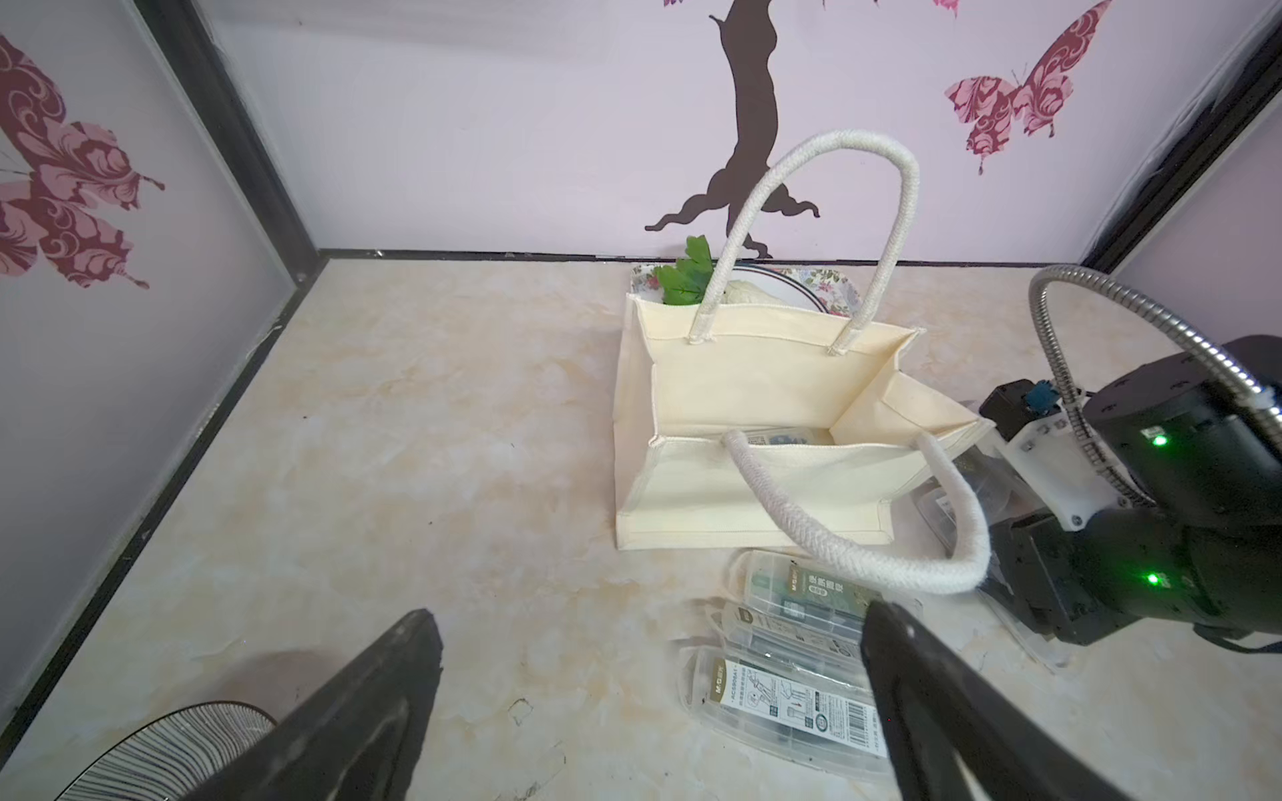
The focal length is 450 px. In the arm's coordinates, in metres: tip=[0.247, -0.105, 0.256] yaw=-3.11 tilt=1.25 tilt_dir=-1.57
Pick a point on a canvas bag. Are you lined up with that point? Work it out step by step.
Canvas bag: at (723, 368)
Going straight down, the gripper lands at: (618, 779)
Error right in the image ≈ 0.078 m
Error up in the image ≈ 0.244 m
Image right, in the arm's axes = (cos(yaw), sin(yaw)) = (cos(-3.11), sin(-3.11)) = (-1.000, -0.032)
Image up, in the arm's axes = (-sin(yaw), cos(yaw)) = (0.032, -1.000)
Move = error right * image right + error up * image up = 0.078 * (-1.000, -0.032) + 0.244 * (0.032, -1.000) = (-0.070, -0.246) m
Target = tip + move = (0.247, -0.105) + (-0.070, -0.246) = (0.177, -0.351) m
Length of the move = sqrt((-0.070)^2 + (-0.246)^2) = 0.256 m
Lined up (within 0.02 m)? 0.256 >= 0.02, so no
